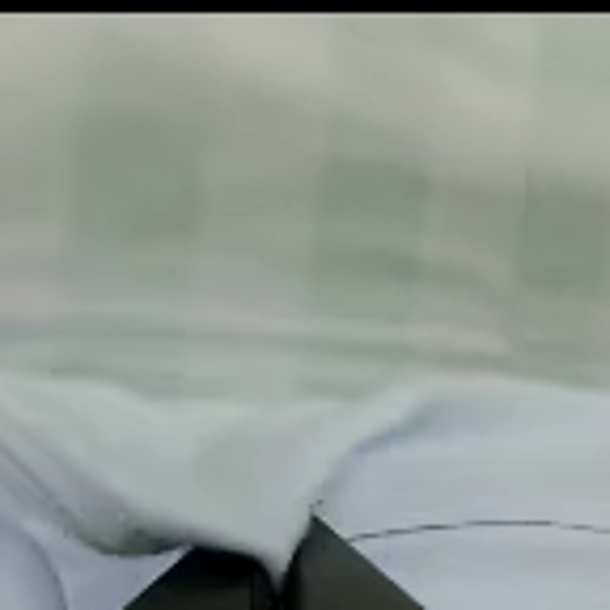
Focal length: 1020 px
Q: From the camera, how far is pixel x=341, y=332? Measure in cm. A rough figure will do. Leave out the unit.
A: 33
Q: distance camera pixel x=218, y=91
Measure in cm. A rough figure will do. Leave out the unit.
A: 31
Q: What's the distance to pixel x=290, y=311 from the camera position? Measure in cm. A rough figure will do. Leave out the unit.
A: 32
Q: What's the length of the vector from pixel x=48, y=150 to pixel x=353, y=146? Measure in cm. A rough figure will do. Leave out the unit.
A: 10
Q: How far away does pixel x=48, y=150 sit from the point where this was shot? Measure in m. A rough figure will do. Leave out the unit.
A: 0.29
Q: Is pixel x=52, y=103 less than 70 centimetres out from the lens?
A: yep
